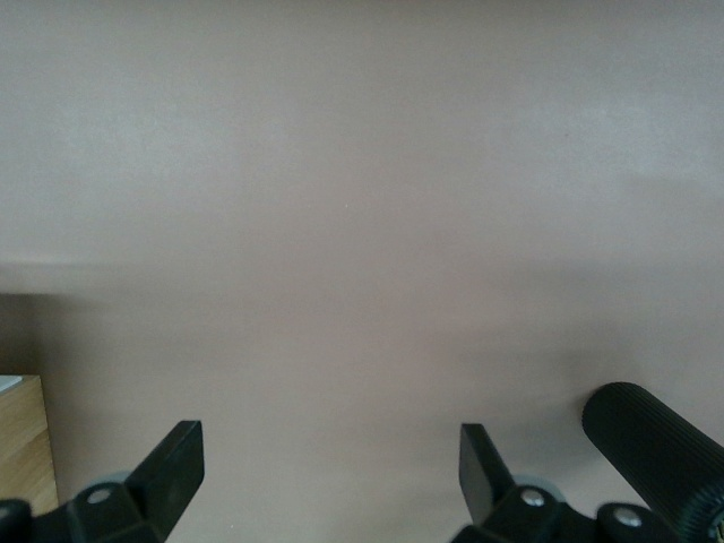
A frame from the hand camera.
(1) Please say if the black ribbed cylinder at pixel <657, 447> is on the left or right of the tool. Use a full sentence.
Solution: Measured against the claw, the black ribbed cylinder at pixel <657, 447> lies right.
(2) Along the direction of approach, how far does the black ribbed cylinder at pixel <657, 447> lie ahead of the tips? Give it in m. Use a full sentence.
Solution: The forward offset of the black ribbed cylinder at pixel <657, 447> from the gripper's fingertips along the approach axis is 0.265 meters.
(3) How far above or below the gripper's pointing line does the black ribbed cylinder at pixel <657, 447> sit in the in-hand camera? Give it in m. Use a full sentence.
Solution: To bring the jaws onto the black ribbed cylinder at pixel <657, 447> vertically in the wrist view, the gripper should travel 0.152 meters down.
